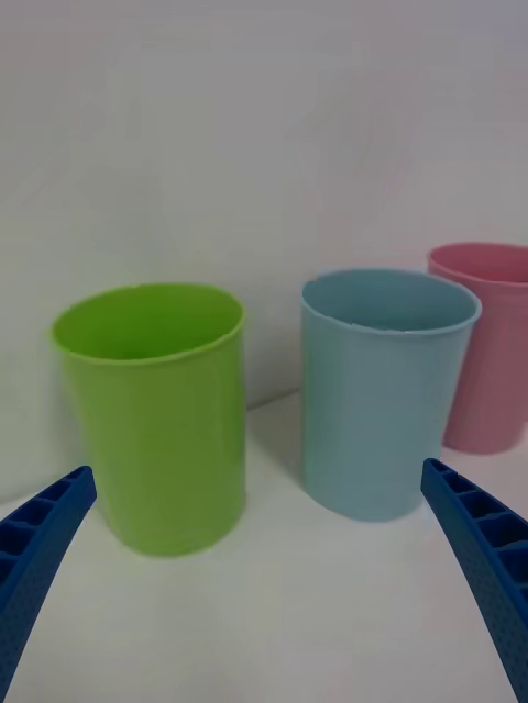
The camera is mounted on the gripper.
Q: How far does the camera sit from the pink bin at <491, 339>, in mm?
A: 458 mm.
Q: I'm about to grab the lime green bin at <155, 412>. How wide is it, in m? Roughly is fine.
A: 0.15 m.
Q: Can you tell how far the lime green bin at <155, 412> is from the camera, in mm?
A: 329 mm.
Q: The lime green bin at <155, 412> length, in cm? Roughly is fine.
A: 26 cm.
